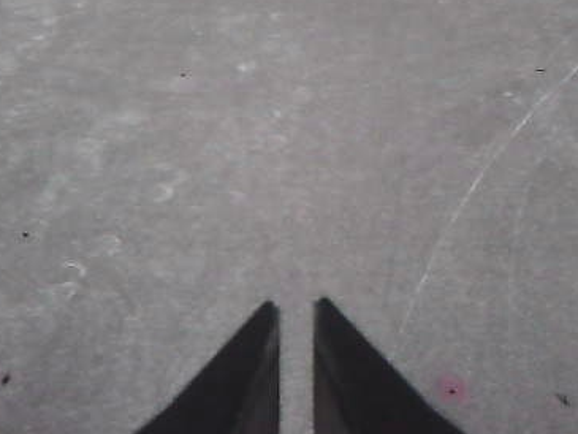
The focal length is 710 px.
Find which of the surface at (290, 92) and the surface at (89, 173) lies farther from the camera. The surface at (290, 92)
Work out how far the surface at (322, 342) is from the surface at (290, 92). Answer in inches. 13 in
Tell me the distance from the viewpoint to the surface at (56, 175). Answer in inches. 14 in
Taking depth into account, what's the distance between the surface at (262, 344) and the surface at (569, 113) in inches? 14 in
